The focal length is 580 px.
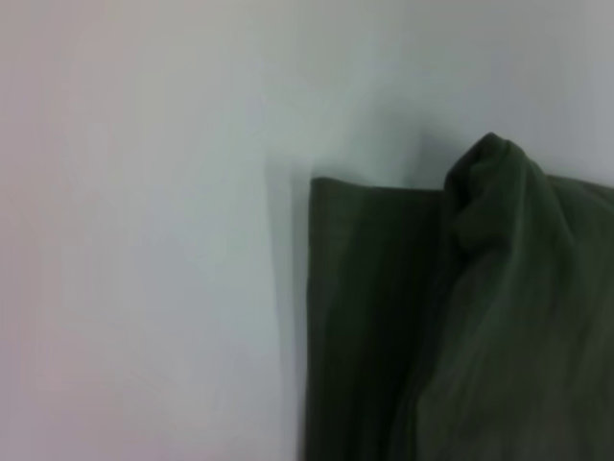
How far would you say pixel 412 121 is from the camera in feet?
0.75

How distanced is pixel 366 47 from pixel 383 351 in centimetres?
11.3

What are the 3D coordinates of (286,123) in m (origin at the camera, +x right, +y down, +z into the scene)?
(-0.005, -0.039, 0.204)

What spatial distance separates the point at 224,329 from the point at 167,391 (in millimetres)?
25

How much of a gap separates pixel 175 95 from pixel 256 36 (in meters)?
0.04

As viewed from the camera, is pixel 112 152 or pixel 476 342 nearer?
pixel 112 152

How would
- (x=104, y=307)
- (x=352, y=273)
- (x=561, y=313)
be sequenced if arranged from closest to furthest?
1. (x=104, y=307)
2. (x=352, y=273)
3. (x=561, y=313)

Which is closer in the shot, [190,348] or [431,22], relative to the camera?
[190,348]

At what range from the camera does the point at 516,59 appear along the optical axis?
0.26m

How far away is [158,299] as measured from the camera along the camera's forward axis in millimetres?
178

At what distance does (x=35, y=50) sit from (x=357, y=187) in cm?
11.0

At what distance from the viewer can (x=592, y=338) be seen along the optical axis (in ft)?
0.82

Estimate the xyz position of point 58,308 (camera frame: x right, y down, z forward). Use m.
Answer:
(-0.068, 0.021, 0.166)

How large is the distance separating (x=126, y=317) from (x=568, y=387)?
18.0 cm

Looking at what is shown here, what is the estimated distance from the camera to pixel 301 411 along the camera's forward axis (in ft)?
0.65

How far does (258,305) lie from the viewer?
0.19 metres

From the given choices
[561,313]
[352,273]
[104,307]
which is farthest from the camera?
[561,313]

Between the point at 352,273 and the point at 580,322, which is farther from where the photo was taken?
the point at 580,322

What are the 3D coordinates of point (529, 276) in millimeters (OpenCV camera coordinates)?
(89, 17, 230)

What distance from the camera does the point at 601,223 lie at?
0.853 ft

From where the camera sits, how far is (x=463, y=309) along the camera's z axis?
20.3cm

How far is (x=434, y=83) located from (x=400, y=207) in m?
0.06

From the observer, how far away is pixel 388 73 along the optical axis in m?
0.23
